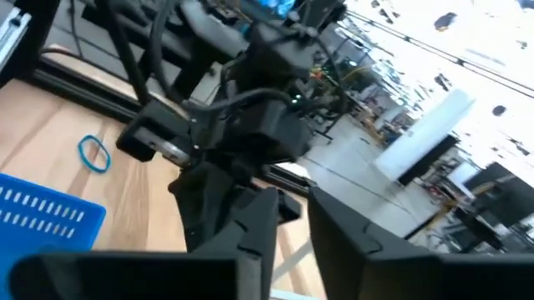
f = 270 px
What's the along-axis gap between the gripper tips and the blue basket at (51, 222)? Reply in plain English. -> The along-axis distance from the fingertips to the blue basket at (51, 222) works out to 14 centimeters.
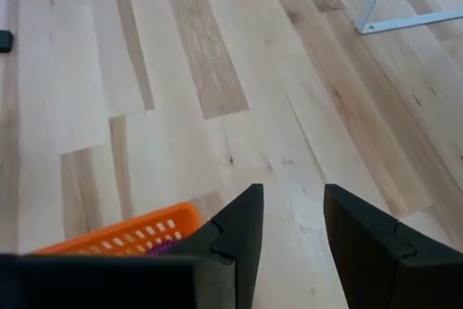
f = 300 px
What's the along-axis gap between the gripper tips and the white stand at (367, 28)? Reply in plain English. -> The along-axis distance from the fingertips to the white stand at (367, 28) works out to 31 centimeters.
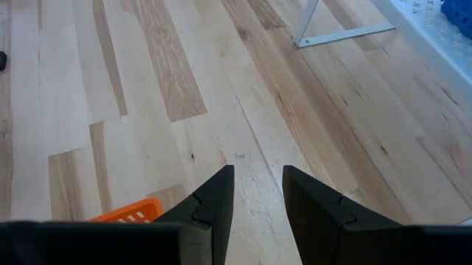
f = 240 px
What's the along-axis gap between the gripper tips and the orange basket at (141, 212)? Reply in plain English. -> The along-axis distance from the fingertips to the orange basket at (141, 212) works out to 6 centimeters.
